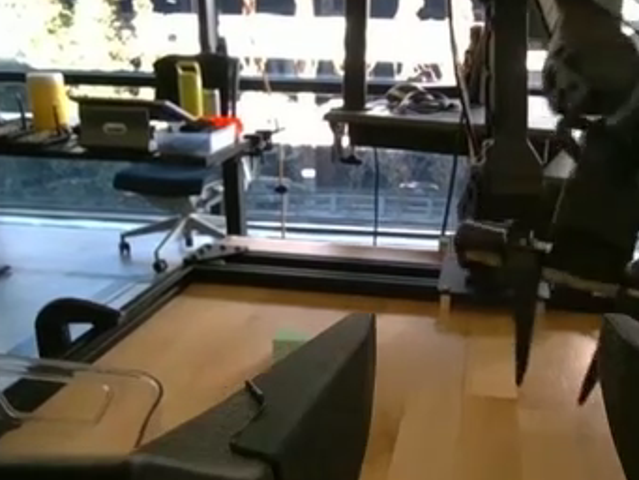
How much distance separates the camera from the spot at pixel (195,89)?
A) 14.0 ft
B) 7.9 ft
C) 4.5 ft
B
What's the depth of the spot at pixel (512,154) in this frame?
A) 3.2 ft
B) 2.0 ft
B
Is the spot at pixel (81,345) nearer to the camera than the spot at pixel (302,152), or the other way round?
A) the spot at pixel (302,152)
B) the spot at pixel (81,345)
B
Say the depth of the spot at pixel (313,62).
A) 5.5 ft
B) 10.9 ft
C) 21.9 ft
D) 43.9 ft
B
